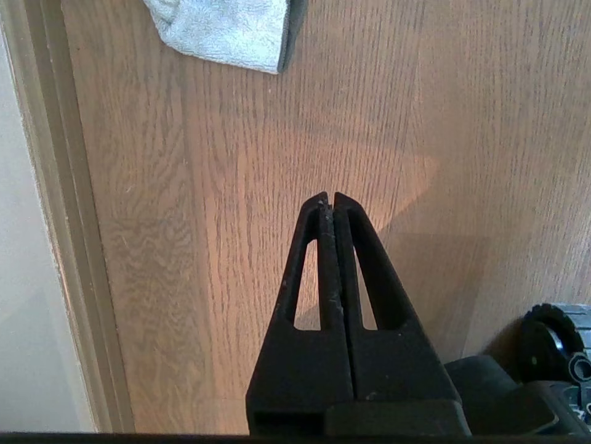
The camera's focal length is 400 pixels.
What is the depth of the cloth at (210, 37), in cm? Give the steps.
True span ≈ 12.7 cm
Opposite edges: (160, 37), (287, 37)
Span in the image = 287 - 160 = 127 px
Depth = focal length * true span / span in the image = 400 * 12.7 / 127 = 40.0 cm
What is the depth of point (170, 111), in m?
0.452
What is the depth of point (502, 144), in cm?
46.4
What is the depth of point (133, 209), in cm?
50.2
